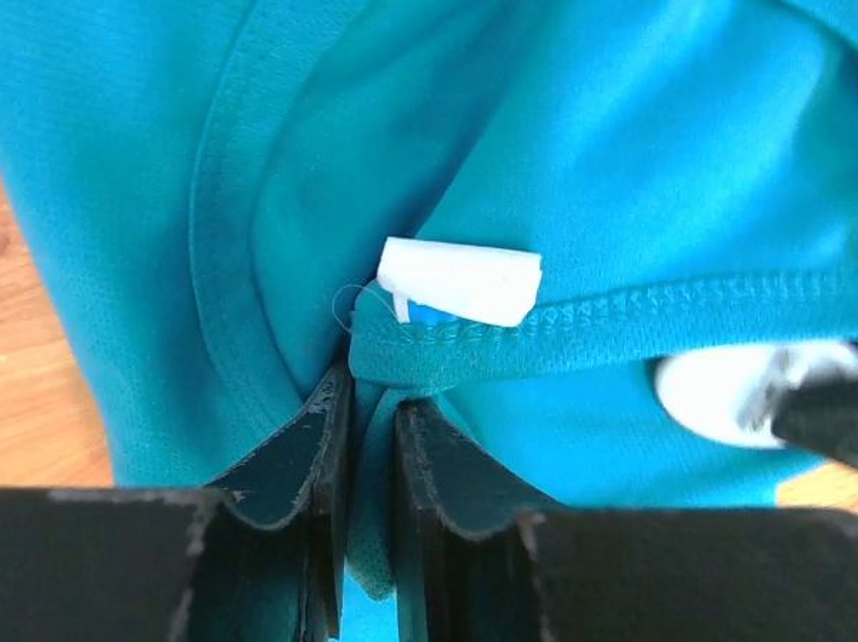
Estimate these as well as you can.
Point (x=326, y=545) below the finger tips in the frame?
Yes
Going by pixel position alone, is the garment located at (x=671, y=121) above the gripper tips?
Yes
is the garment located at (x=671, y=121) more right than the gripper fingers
Yes
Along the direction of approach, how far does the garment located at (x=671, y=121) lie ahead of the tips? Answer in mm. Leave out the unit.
12
